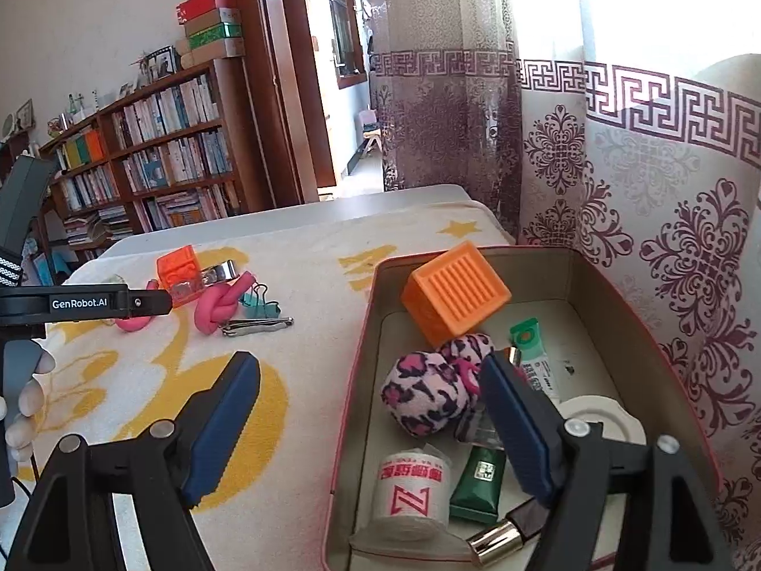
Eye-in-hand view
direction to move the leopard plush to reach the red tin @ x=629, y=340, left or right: right
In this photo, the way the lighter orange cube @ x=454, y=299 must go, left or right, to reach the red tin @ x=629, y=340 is right.
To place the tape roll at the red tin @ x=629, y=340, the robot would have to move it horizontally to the right in the image.
